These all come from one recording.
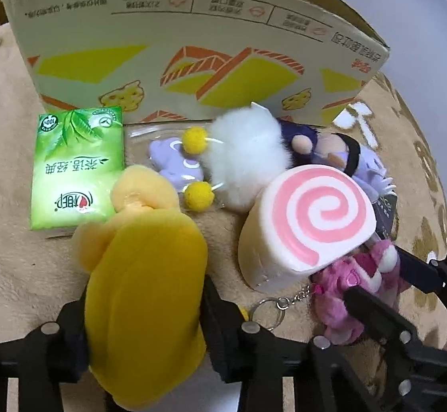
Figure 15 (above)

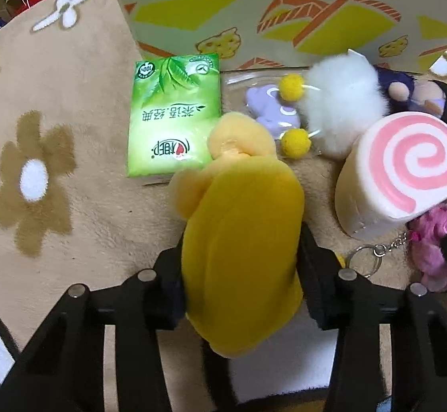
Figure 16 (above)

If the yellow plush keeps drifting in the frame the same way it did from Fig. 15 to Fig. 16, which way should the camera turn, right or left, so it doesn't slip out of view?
Right.
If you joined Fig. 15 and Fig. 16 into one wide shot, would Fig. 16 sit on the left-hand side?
Yes.
